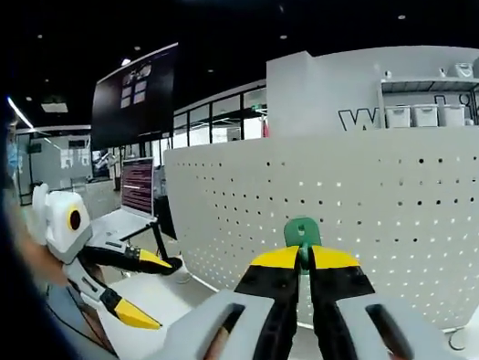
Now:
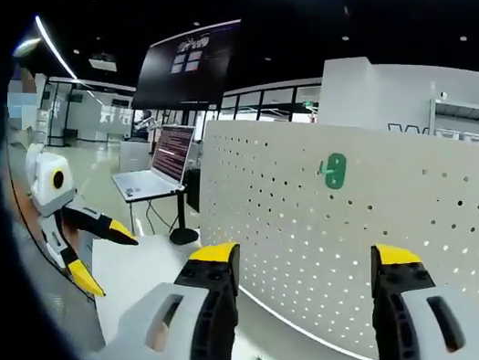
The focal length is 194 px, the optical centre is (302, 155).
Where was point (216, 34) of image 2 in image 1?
[157, 61]
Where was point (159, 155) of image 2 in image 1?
[126, 192]
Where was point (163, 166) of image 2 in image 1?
[132, 202]
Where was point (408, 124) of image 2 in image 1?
[358, 108]
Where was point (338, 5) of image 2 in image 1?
[273, 6]
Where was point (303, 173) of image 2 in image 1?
[258, 184]
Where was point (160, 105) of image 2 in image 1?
[116, 142]
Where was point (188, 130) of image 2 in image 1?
[147, 161]
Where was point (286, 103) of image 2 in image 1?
[235, 111]
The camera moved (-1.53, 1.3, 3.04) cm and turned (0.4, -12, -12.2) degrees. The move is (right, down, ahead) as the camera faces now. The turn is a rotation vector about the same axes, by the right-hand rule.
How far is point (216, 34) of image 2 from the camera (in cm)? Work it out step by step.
Match in image 1: (157, 61)
Lens distortion: too large to triangulate
Estimated depth ≈ 56.2 cm
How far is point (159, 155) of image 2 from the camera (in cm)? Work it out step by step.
Match in image 1: (126, 192)
Lens distortion: too large to triangulate
Estimated depth ≈ 73.7 cm
